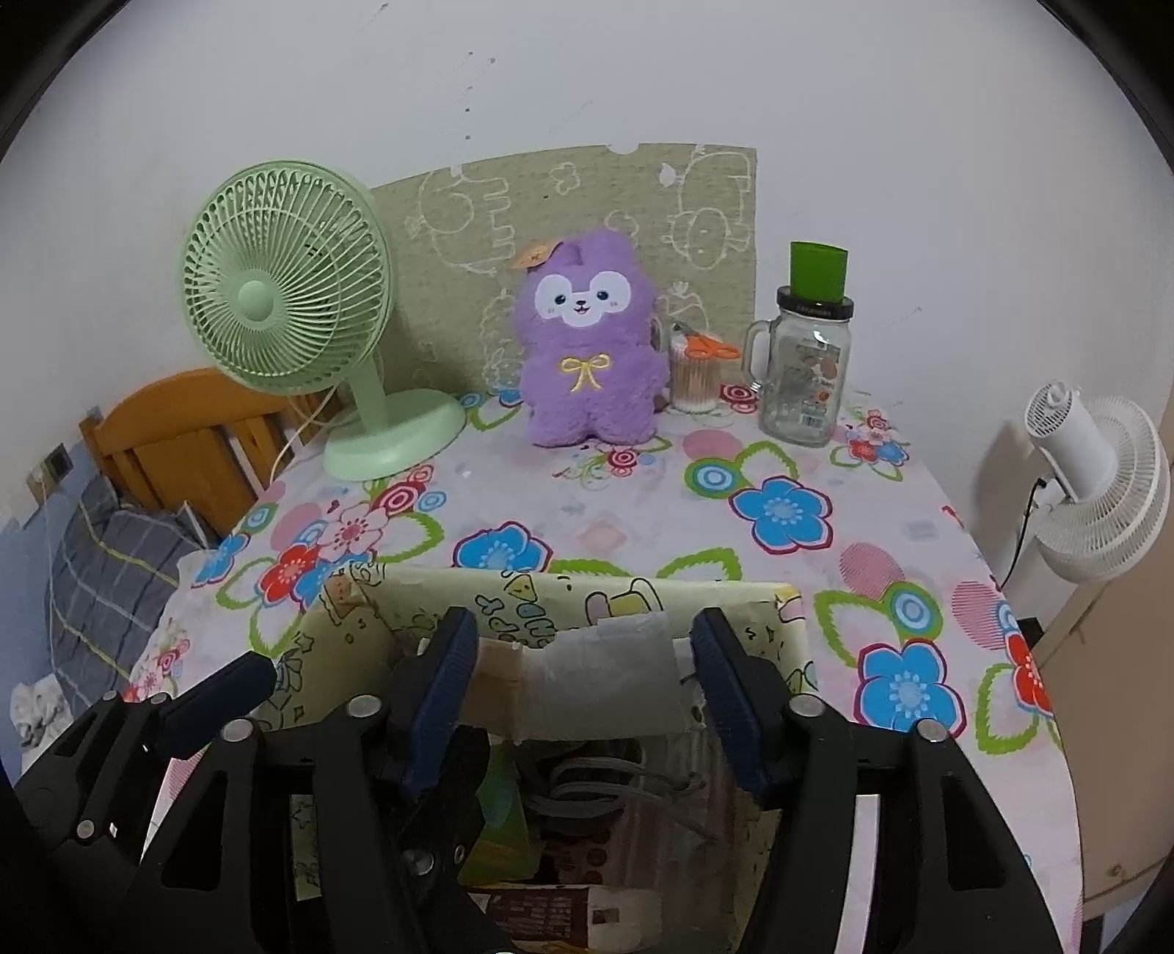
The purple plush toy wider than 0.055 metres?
yes

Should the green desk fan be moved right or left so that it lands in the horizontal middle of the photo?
right

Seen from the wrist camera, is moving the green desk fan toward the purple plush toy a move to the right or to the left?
right

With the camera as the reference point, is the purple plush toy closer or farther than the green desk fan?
farther

